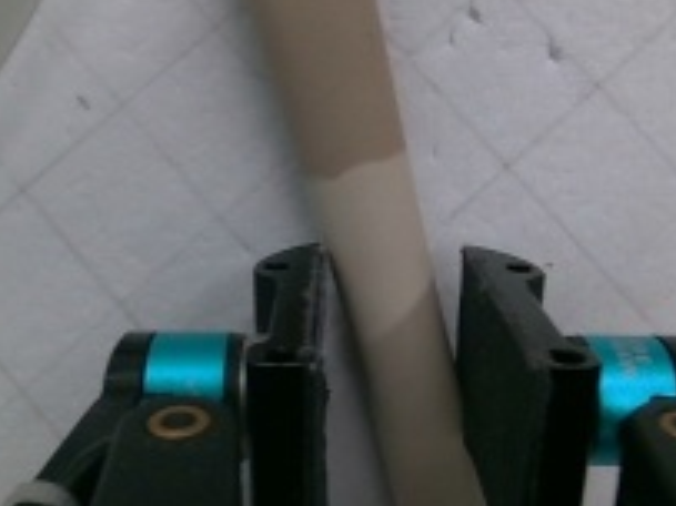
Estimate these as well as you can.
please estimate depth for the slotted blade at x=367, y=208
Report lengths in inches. 3.6 in
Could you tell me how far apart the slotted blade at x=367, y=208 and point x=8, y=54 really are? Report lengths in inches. 2.6 in
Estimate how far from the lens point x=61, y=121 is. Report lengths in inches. 4.4 in
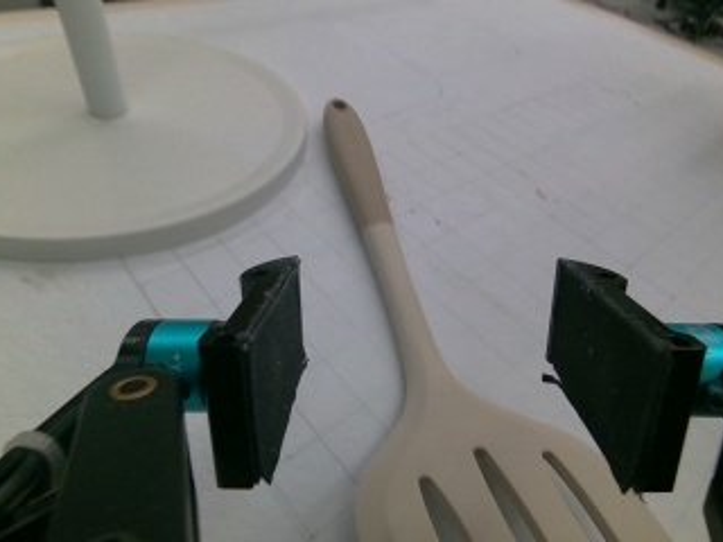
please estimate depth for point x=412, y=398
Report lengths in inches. 6.9 in
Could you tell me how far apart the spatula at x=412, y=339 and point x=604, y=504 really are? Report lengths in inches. 3.3 in
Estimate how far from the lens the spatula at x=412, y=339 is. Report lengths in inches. 7.6 in
